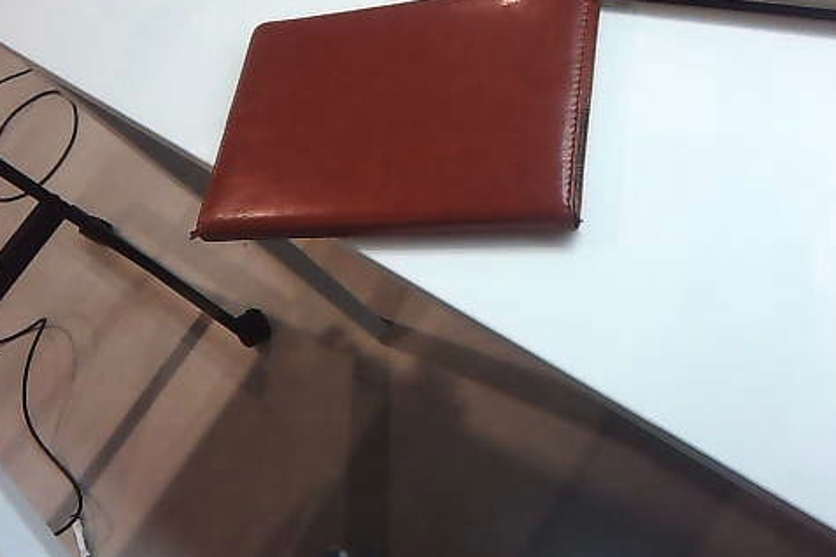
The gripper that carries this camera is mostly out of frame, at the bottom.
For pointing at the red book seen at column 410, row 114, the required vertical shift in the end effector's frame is down.
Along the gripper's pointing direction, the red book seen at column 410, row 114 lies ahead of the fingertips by 34.2 centimetres.
